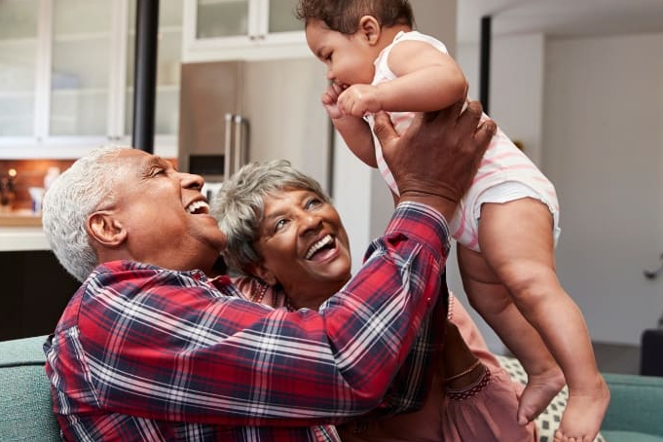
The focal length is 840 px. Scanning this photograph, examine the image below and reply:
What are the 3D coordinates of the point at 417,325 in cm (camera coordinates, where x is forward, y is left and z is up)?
(108, -11, -13)

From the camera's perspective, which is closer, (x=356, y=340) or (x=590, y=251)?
(x=356, y=340)

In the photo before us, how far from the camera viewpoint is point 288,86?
189 inches

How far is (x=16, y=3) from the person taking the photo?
20.8 feet

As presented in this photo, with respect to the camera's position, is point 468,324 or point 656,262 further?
point 656,262

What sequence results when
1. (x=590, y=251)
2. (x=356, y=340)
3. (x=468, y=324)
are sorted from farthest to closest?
(x=590, y=251) → (x=468, y=324) → (x=356, y=340)

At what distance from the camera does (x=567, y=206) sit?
8325 mm

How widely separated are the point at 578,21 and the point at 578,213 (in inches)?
72.3

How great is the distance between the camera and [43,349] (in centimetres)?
131

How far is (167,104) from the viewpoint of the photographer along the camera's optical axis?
5.59 metres

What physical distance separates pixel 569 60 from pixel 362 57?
716 cm

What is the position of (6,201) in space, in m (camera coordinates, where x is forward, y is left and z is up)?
(6.57, 2.59, 0.16)

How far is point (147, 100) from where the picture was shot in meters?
2.88

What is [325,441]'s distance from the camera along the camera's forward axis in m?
1.20

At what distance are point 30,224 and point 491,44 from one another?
5.44m

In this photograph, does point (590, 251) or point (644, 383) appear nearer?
point (644, 383)

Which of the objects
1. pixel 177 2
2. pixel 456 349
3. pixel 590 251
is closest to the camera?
pixel 456 349

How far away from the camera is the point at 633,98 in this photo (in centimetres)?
802

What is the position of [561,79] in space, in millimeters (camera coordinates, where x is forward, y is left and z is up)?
(8297, -2237, 1385)

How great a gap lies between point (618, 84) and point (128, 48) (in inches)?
186

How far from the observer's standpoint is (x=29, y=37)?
625 centimetres

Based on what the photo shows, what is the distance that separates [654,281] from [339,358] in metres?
7.49

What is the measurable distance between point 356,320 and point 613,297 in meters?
7.52
